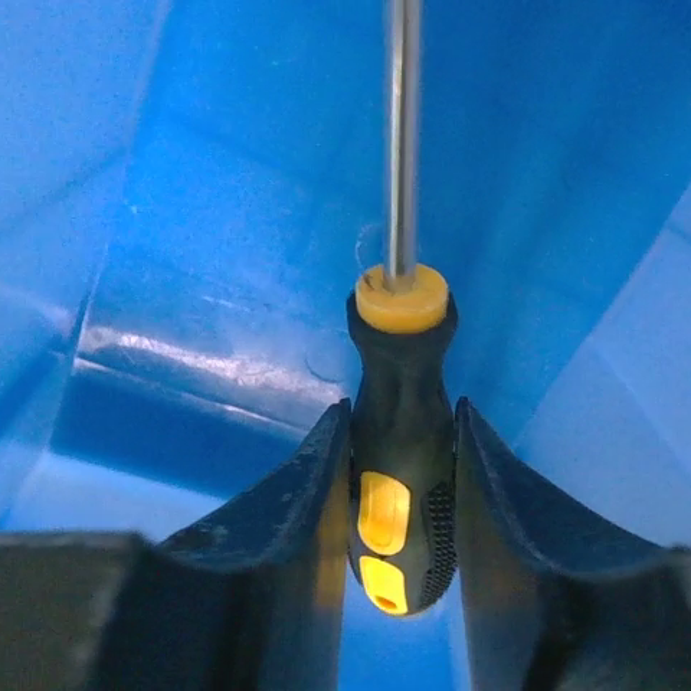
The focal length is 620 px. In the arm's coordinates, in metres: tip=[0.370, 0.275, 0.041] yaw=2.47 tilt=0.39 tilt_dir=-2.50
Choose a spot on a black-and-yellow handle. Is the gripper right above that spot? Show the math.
Black-and-yellow handle: at (402, 432)
Going straight down, the gripper lands at: (406, 416)
Error right in the picture ≈ -0.004 m
Error up in the picture ≈ 0.013 m (measured in the arm's xy plane; from this camera angle, the point appears below the landing spot)
Picture right, in the arm's axes = (cos(yaw), sin(yaw)) = (cos(2.47), sin(2.47)) = (-0.783, 0.622)
Picture up, in the arm's axes = (-sin(yaw), cos(yaw)) = (-0.622, -0.783)
Move = error right × picture right + error up × picture up = -0.004 × (-0.783, 0.622) + 0.013 × (-0.622, -0.783) = (-0.005, -0.013) m
Target = tip + move = (0.370, 0.275) + (-0.005, -0.013) = (0.365, 0.262) m
Distance to move = √((-0.005)² + (-0.013)²) = 0.014 m
Lined up (within 0.02 m)? 0.014 < 0.02, so yes
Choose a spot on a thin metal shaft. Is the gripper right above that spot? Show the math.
Thin metal shaft: at (402, 130)
Going straight down, the gripper lands at: (406, 416)
Error right in the picture ≈ -0.002 m
Error up in the picture ≈ 0.069 m
Picture right, in the arm's axes = (cos(yaw), sin(yaw)) = (cos(2.47), sin(2.47)) = (-0.783, 0.622)
Picture up, in the arm's axes = (-sin(yaw), cos(yaw)) = (-0.622, -0.783)
Move = error right × picture right + error up × picture up = -0.002 × (-0.783, 0.622) + 0.069 × (-0.622, -0.783) = (-0.041, -0.055) m
Target = tip + move = (0.370, 0.275) + (-0.041, -0.055) = (0.329, 0.220) m
Distance to move = √((-0.041)² + (-0.055)²) = 0.069 m
Lined up (within 0.02 m)? 0.069 ≥ 0.02, so no
